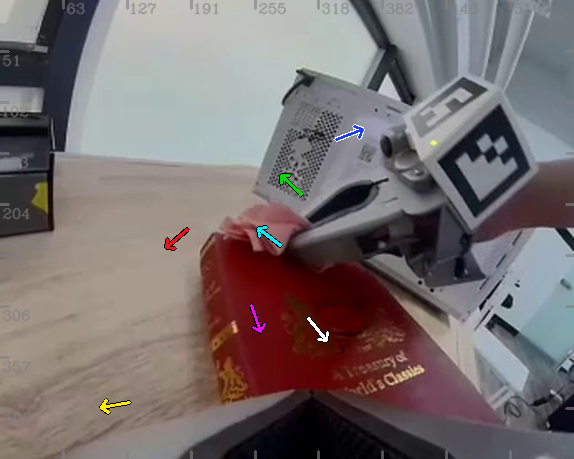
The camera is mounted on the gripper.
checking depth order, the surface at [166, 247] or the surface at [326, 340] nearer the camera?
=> the surface at [326, 340]
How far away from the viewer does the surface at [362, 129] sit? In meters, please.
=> 0.357 metres
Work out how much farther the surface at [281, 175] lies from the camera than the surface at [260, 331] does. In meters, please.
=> 0.312 metres
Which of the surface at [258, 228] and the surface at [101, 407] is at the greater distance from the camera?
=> the surface at [258, 228]
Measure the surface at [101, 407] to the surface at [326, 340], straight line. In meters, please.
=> 0.135 metres
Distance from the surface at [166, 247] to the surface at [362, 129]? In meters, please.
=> 0.310 metres
